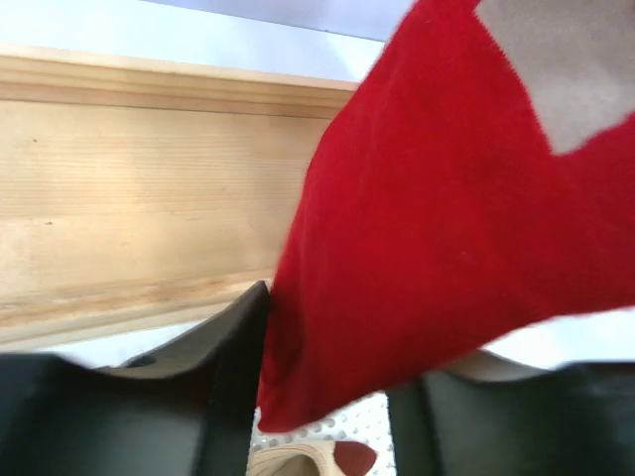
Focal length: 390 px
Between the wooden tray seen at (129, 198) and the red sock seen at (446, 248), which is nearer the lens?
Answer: red sock
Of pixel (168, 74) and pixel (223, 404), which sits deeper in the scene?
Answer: pixel (168, 74)
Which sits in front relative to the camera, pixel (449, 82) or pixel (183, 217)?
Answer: pixel (449, 82)
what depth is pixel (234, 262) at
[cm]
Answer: 33.8
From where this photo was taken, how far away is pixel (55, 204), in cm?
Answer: 30.2
